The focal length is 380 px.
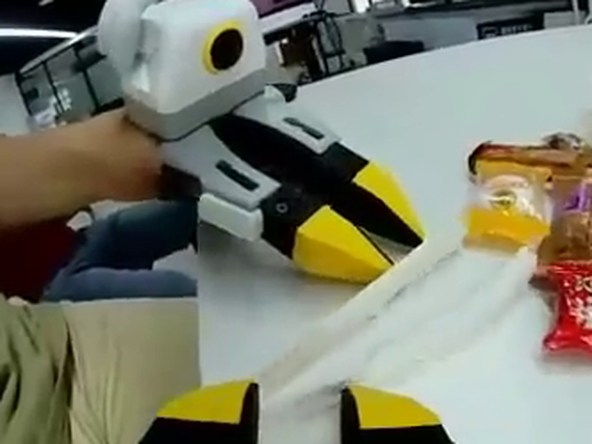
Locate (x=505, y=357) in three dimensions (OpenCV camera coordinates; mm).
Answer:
(76, 49, 115)

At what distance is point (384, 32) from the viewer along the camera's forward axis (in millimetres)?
2653

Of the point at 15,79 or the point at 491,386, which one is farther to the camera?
the point at 15,79

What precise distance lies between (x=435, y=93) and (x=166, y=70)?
0.348 meters

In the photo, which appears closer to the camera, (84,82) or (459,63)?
(459,63)

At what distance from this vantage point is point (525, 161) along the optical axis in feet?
0.658

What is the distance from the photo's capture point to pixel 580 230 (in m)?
0.132

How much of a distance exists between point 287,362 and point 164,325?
0.203m

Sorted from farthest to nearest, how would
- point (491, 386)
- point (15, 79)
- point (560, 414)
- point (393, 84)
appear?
point (15, 79) > point (393, 84) > point (491, 386) > point (560, 414)

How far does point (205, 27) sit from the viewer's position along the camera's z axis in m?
0.157

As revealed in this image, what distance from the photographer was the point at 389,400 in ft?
0.306

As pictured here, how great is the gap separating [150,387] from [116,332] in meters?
0.064

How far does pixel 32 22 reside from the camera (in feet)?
11.075

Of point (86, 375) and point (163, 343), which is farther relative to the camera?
point (163, 343)

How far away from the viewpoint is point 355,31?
3.549 m

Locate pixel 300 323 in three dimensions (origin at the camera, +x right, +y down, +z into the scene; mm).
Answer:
(2, 46, 165)

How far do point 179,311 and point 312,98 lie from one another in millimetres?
369

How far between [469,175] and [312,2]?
0.692 metres

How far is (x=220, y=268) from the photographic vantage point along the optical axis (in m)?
0.222

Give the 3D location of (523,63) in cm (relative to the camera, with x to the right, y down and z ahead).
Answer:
(34.0, -23.5, 45.2)

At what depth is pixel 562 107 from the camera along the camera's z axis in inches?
11.10

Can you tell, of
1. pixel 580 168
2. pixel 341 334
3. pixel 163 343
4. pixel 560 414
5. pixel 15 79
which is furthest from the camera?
pixel 15 79

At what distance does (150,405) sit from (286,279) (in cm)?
16.0
